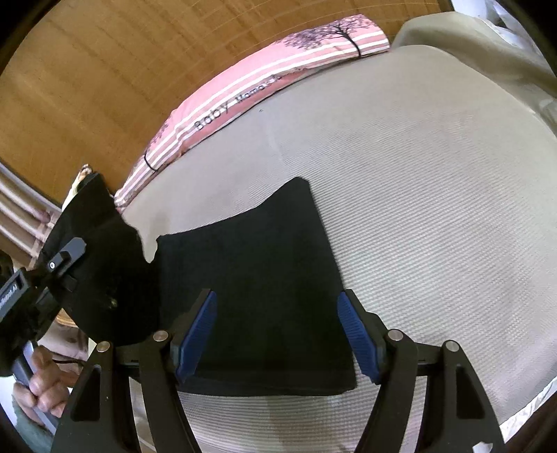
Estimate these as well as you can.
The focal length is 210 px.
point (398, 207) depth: 6.8 in.
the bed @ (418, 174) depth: 6.9 in.
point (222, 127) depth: 17.5 in.
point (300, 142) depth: 11.1 in.
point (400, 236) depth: 6.4 in.
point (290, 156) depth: 10.9 in.
